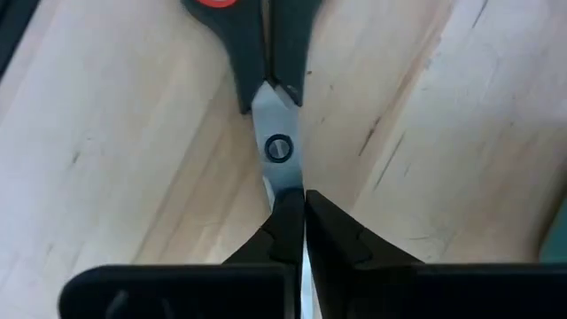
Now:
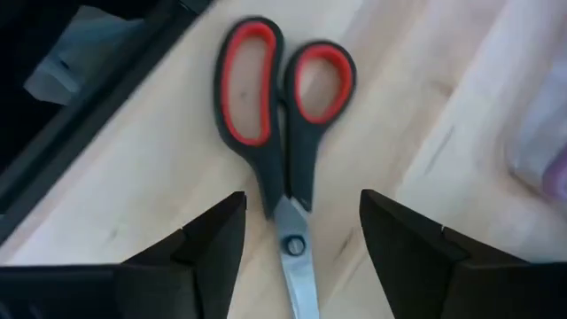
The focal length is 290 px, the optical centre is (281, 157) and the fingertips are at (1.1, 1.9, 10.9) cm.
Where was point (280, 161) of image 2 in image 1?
[260, 33]
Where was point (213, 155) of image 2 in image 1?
[181, 38]
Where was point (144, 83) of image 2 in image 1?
out of view
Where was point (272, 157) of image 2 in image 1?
[249, 27]
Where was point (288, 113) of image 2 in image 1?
out of view
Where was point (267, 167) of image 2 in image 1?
[243, 41]
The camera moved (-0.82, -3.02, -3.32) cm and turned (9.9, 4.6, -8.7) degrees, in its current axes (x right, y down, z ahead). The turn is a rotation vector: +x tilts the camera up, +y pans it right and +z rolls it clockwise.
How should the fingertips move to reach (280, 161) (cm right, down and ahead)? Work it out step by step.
In image 1: (260, 33)
Lens distortion: small
Without the rotation = (260, 33) rotated by (-9.9, -4.6, 8.7) degrees = (253, 85)
Parallax in y = 85 - 161 = -76 px
Pixels from centre = 85 - 157 = -72 px
Depth = (focal length * move down - pixels from centre * move ahead) / parallax = (290 * (-3.02) - (-72) * (-3.32)) / (-76) = (-875.8 - 239.04) / (-76) = -1114.84 / (-76) = 14.7 cm
Right of the camera = (x - centre x) * depth / focal length = (280 - 281) * 14.7 / 290 = -0.1 cm
Down from the camera = (y - centre y) * depth / focal length = (161 - 157) * 14.7 / 290 = 0.2 cm
Offset = (right, down, depth) - fingertips = (-0.1, 0.2, 14.7) - (1.1, 1.9, 10.9) = (-1.2, -1.7, 3.8) cm
Would the fingertips close on that exact spot? no
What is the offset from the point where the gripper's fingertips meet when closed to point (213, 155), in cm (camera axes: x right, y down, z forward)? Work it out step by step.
In image 1: (181, 38)
Lens distortion: small
Without the rotation = (181, 38) rotated by (-9.9, -4.6, 8.7) degrees = (176, 76)
Parallax in y = 76 - 155 = -79 px
Pixels from centre = 76 - 157 = -81 px
Depth = (focal length * move down - pixels from centre * move ahead) / parallax = (290 * (-3.02) - (-81) * (-3.32)) / (-79) = (-875.8 - 268.92) / (-79) = -1144.72 / (-79) = 14.5 cm
Right of the camera = (x - centre x) * depth / focal length = (213 - 281) * 14.5 / 290 = -3.4 cm
Down from the camera = (y - centre y) * depth / focal length = (155 - 157) * 14.5 / 290 = -0.1 cm
Offset = (right, down, depth) - fingertips = (-3.4, -0.1, 14.5) - (1.1, 1.9, 10.9) = (-4.5, -2.0, 3.6) cm
Would the fingertips close on that exact spot? no
